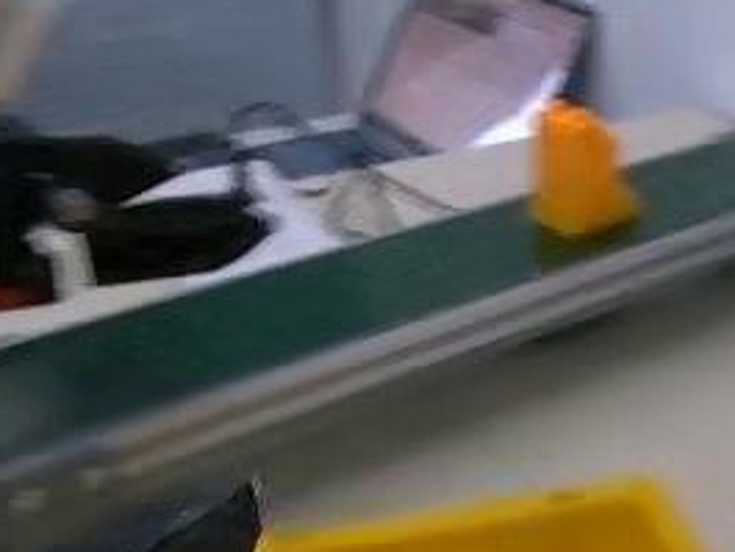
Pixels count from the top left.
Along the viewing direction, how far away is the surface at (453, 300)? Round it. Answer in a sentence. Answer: Along the camera's viewing axis, the surface at (453, 300) is 49 cm out.
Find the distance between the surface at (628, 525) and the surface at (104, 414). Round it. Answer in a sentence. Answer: As the crow flies, the surface at (628, 525) to the surface at (104, 414) is 20 cm.
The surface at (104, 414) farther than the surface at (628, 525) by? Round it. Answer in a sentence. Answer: The depth gap between the surface at (628, 525) and the farther surface at (104, 414) is 7 cm.
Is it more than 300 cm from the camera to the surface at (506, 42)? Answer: No.
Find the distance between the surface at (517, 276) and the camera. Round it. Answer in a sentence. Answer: In this image, the depth of the surface at (517, 276) is roughly 52 cm.
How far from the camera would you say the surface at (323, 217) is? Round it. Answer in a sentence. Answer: Looking through the camera, the surface at (323, 217) is about 79 cm away.
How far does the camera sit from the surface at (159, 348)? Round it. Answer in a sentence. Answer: Along the camera's viewing axis, the surface at (159, 348) is 46 cm out.
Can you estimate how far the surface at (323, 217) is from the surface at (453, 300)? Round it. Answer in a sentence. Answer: The direct distance between the surface at (453, 300) and the surface at (323, 217) works out to 31 cm.
